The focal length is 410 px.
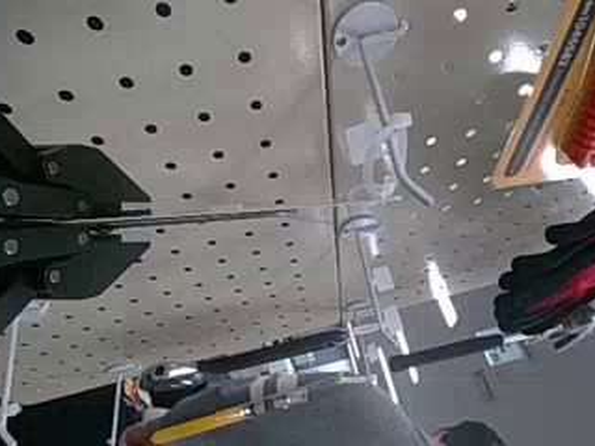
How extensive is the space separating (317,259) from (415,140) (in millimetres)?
149

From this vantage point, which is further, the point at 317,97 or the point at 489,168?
the point at 489,168

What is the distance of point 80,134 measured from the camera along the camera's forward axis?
0.215 m

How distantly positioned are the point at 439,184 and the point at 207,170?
0.592 ft

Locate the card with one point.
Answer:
(235,216)

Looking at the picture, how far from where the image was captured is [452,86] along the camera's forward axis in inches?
9.37

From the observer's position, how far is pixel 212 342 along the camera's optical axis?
47.5cm

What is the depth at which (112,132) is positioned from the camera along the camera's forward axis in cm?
21.8

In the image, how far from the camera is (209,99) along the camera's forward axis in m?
0.214

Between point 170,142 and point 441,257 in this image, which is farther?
point 441,257

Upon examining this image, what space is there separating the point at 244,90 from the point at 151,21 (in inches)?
2.11

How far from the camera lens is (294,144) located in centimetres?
25.1

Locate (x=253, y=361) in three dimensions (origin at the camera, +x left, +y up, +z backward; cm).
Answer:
(3.1, -10.0, -29.0)

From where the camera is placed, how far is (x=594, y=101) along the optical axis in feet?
0.498

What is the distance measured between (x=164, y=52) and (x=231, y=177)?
91 millimetres

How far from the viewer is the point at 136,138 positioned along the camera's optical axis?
224 mm

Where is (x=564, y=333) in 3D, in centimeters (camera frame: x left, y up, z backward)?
(-31.8, -13.2, -46.2)

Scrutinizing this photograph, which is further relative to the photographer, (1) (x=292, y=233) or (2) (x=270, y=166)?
(1) (x=292, y=233)
